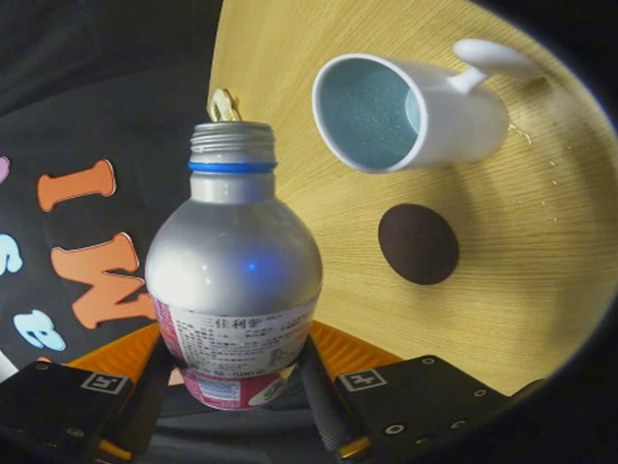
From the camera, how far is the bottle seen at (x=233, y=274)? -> It's roughly 73 millimetres from the lens.
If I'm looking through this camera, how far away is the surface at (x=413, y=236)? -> Somewhere near 187 millimetres.
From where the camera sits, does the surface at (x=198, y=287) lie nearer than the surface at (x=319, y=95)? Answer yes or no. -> yes
